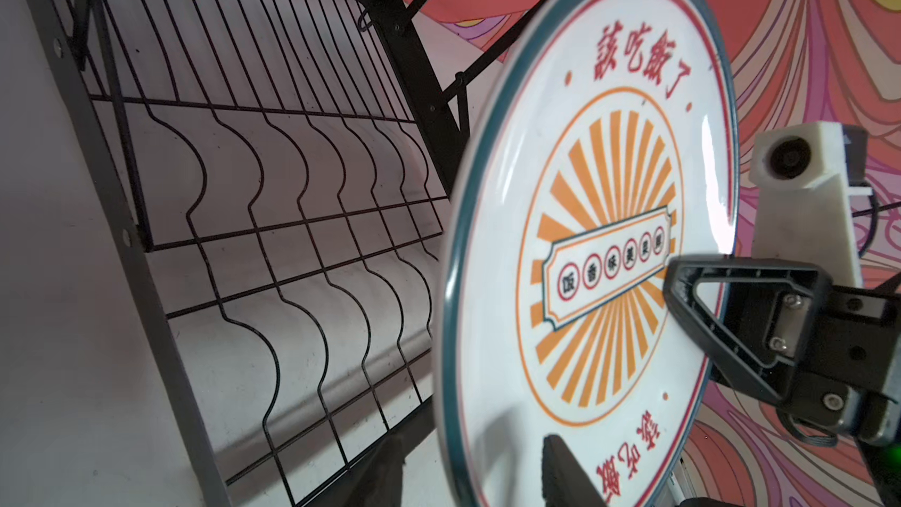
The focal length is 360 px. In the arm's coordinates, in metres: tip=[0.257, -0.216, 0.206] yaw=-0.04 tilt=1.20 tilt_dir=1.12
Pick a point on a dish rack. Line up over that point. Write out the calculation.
Dish rack: pixel (147, 295)
Spot straight below the gripper: (470, 461)
Error right in the image ≈ -0.075 m
Error up in the image ≈ 0.066 m
Image right, in the arm's axes = (cos(yaw), sin(yaw)) = (cos(-0.04), sin(-0.04)) = (0.999, -0.040)
Image up, in the arm's axes = (-sin(yaw), cos(yaw)) = (0.040, 0.999)
Move = error right × image right + error up × image up = -0.075 × (0.999, -0.040) + 0.066 × (0.040, 0.999) = (-0.072, 0.069) m
Target = tip + move = (0.257, -0.216) + (-0.072, 0.069) = (0.185, -0.147) m
Distance to move = √((-0.072)² + 0.069²) = 0.100 m
Already lined up (within 0.02 m)? 0.100 ≥ 0.02, so no
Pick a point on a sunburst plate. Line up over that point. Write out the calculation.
Sunburst plate: pixel (594, 284)
Spot straight below the gripper: (470, 461)
Error right in the image ≈ 0.035 m
Error up in the image ≈ 0.051 m
Image right, in the arm's axes = (cos(yaw), sin(yaw)) = (cos(-0.04), sin(-0.04)) = (0.999, -0.040)
Image up, in the arm's axes = (-sin(yaw), cos(yaw)) = (0.040, 0.999)
Move = error right × image right + error up × image up = 0.035 × (0.999, -0.040) + 0.051 × (0.040, 0.999) = (0.037, 0.050) m
Target = tip + move = (0.257, -0.216) + (0.037, 0.050) = (0.294, -0.166) m
Distance to move = √(0.037² + 0.050²) = 0.062 m
Already lined up (within 0.02 m)? 0.062 ≥ 0.02, so no
